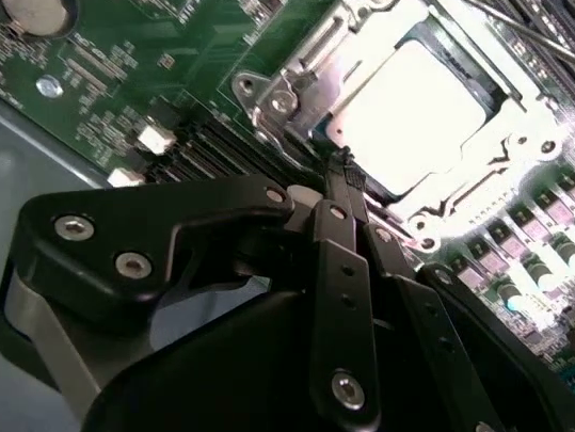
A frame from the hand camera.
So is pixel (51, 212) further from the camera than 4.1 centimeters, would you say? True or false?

True.

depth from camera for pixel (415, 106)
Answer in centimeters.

13.7

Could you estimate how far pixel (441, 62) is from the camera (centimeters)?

13.0

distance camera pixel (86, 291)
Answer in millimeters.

69

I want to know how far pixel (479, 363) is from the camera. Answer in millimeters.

100

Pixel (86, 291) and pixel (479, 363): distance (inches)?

3.4

